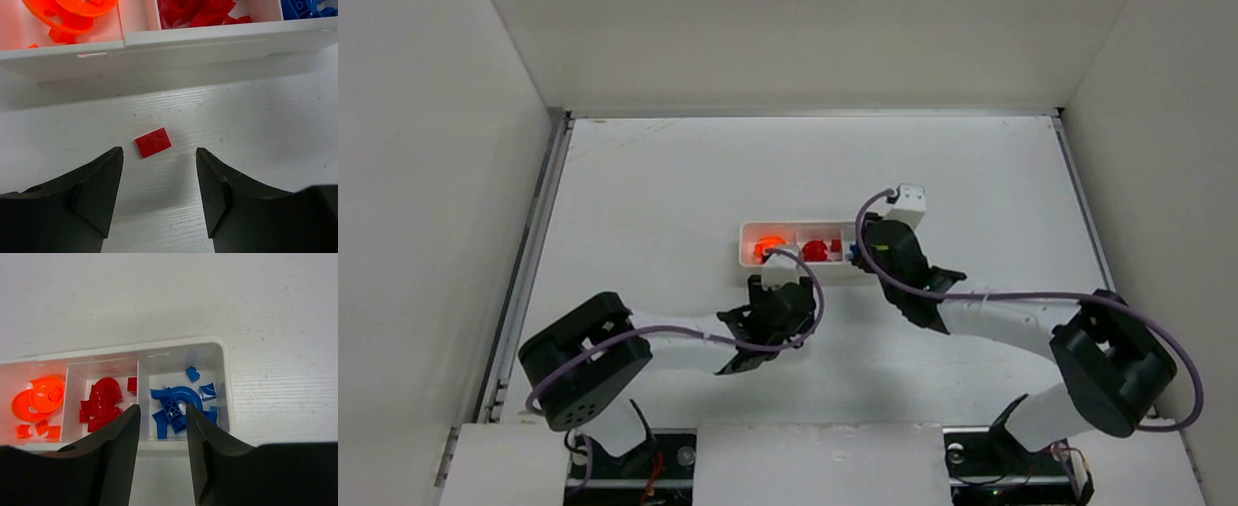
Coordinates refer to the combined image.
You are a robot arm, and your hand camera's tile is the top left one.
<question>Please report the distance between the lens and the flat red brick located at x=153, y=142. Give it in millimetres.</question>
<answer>Approx. 156 millimeters.</answer>
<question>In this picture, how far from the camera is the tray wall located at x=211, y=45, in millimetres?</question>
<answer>Approx. 121 millimeters.</answer>
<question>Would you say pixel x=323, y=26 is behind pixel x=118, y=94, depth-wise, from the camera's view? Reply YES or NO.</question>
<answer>NO.</answer>
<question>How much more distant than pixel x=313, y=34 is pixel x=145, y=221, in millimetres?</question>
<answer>Approx. 31 millimeters.</answer>
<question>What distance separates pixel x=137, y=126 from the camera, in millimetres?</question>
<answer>Approx. 163 millimeters.</answer>
